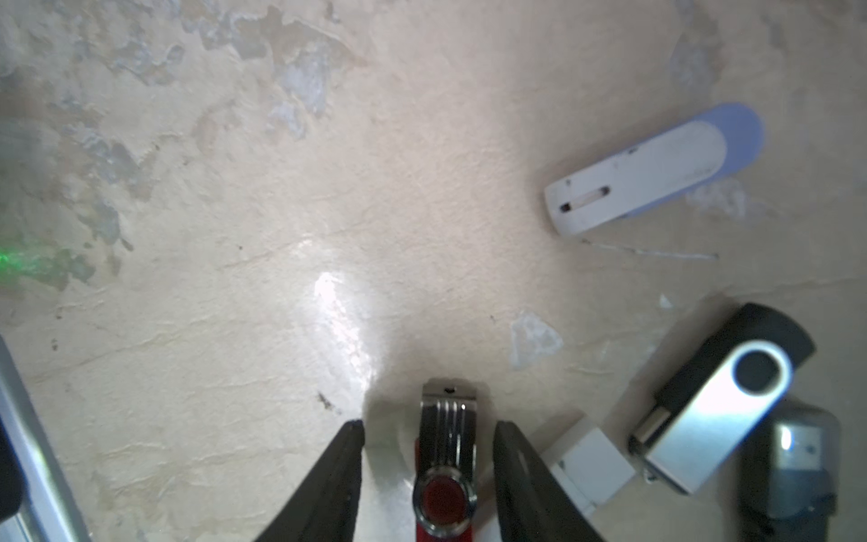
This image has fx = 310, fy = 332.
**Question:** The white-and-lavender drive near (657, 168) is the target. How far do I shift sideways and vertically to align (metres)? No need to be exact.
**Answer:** That's 0.06 m right and 0.07 m up.

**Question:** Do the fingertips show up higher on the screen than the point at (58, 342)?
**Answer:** No.

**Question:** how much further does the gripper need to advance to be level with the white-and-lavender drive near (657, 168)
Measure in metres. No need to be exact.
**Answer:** 0.03 m from the fingertips.

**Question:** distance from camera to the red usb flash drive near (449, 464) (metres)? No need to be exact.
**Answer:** Roughly 0.09 m from the viewpoint.

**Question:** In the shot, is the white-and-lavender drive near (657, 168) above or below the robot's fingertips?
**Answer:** The white-and-lavender drive near (657, 168) appears above the robot's fingertips in the shot.

